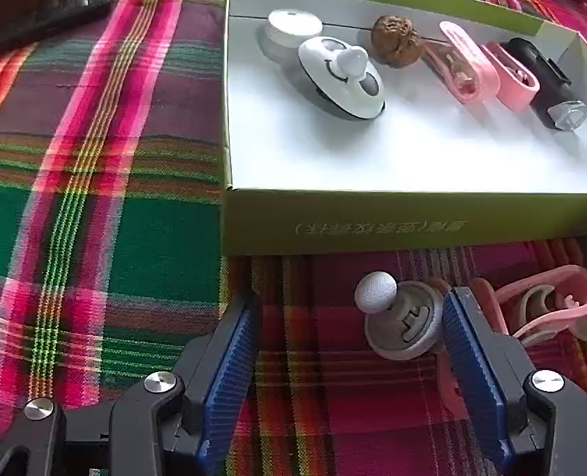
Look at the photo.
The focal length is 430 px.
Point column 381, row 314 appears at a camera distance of 4.8 inches.
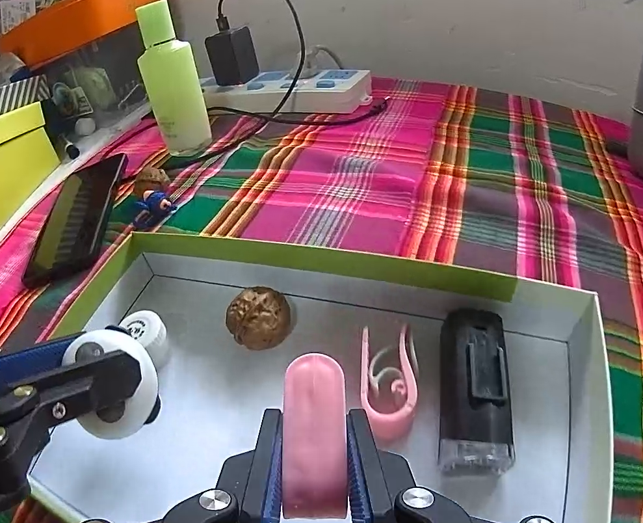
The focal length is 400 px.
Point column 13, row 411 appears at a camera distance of 3.2 inches.
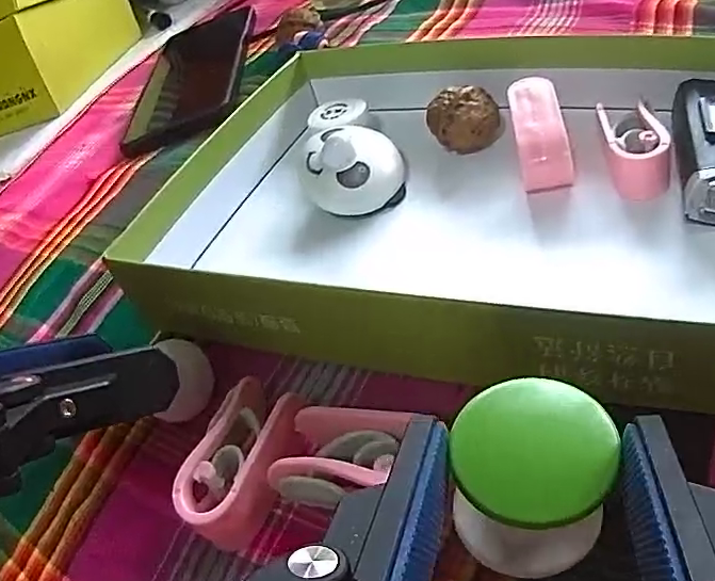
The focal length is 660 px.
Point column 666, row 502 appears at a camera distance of 3.3 inches.
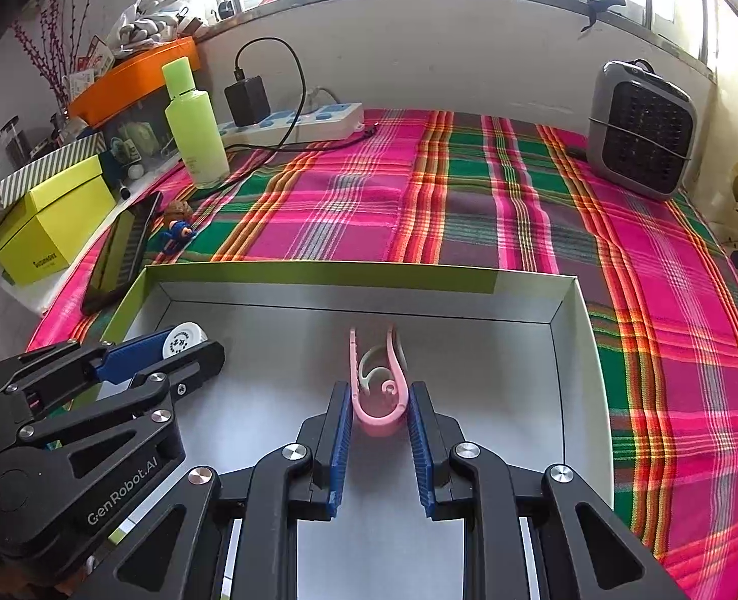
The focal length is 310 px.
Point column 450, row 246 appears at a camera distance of 7.3 inches.
